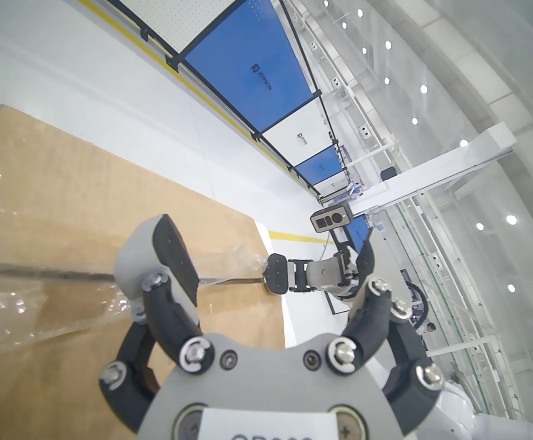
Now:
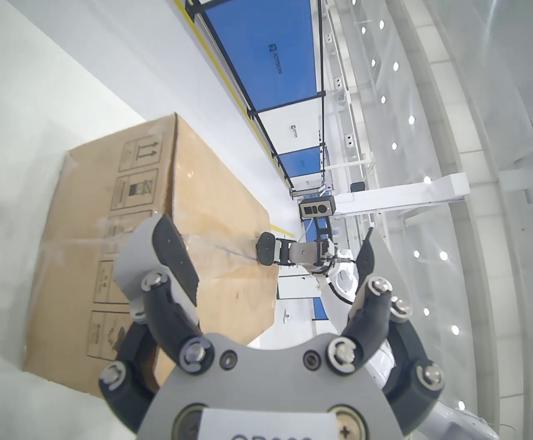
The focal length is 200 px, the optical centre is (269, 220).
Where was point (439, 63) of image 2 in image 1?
[431, 24]
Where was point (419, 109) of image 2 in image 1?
[429, 76]
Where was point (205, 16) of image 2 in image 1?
[186, 62]
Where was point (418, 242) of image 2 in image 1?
[478, 212]
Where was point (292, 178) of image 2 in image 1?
[316, 185]
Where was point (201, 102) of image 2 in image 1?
[203, 139]
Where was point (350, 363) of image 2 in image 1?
on the gripper
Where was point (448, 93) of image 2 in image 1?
[452, 49]
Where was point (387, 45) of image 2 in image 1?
[371, 28]
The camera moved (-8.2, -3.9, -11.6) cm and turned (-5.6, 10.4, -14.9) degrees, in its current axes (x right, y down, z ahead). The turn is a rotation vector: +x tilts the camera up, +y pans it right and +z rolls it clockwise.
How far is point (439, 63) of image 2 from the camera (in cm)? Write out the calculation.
Match in image 1: (431, 24)
Lens distortion: too large to triangulate
Depth by eye: about 370.6 cm
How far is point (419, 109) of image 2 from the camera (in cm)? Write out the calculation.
Match in image 1: (429, 76)
Lens distortion: too large to triangulate
Depth by eye: about 424.0 cm
